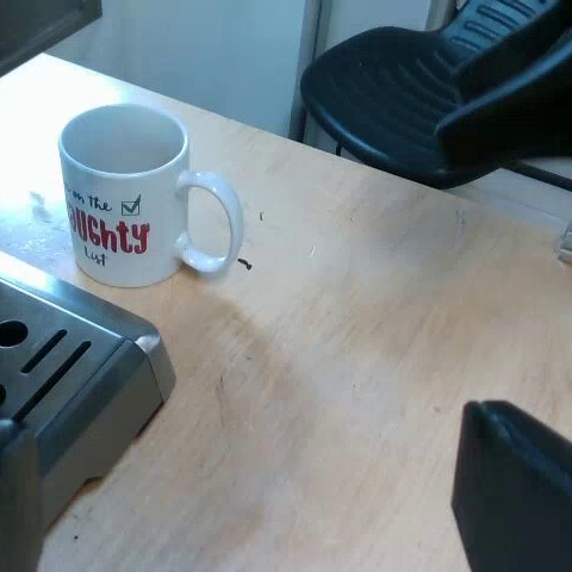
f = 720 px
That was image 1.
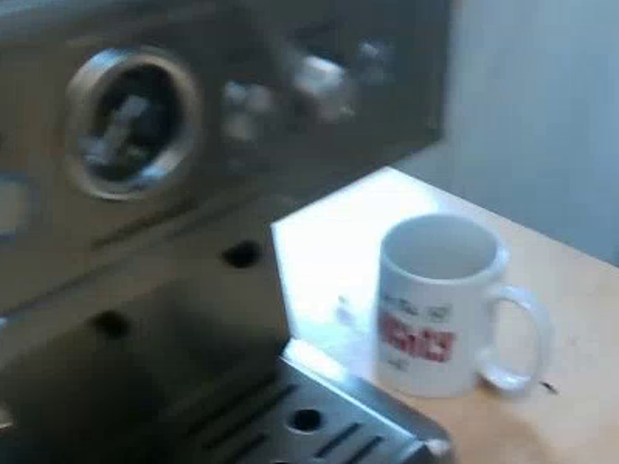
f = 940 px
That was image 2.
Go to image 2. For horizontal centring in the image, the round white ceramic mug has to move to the left.
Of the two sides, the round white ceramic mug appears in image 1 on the left.
